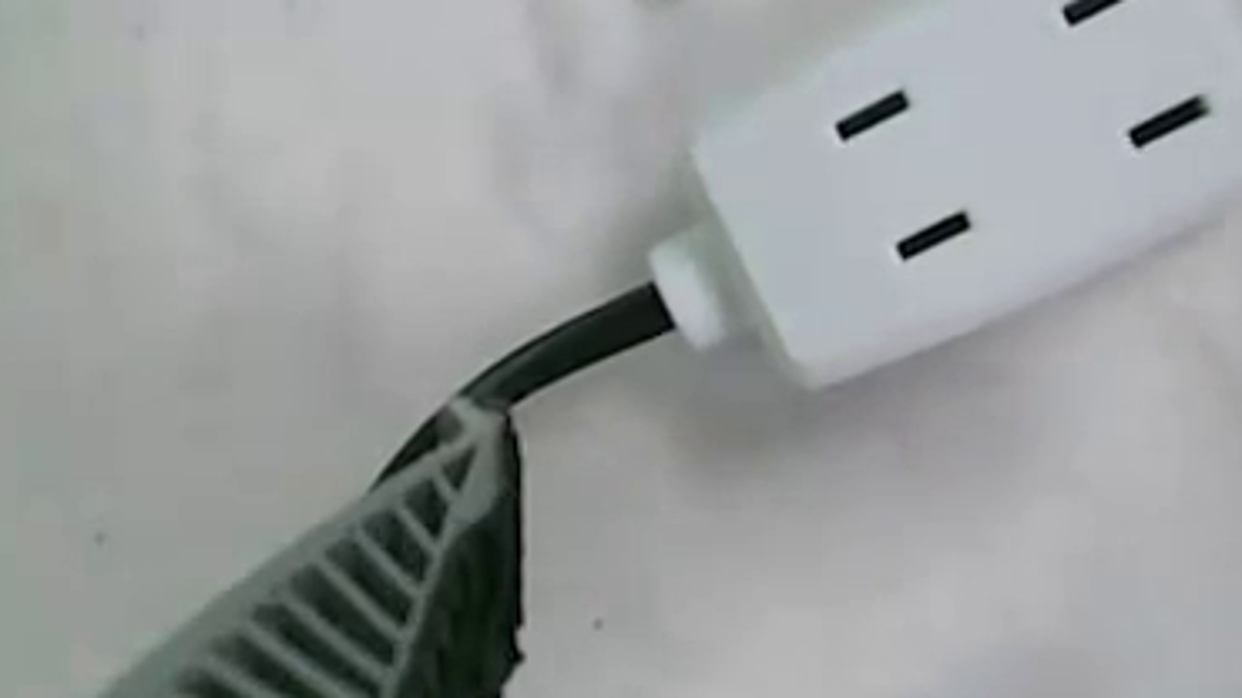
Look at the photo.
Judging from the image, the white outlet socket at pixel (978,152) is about 5.6cm long.
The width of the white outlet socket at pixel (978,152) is 2.8cm.
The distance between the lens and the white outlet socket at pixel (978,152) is 12.8cm.
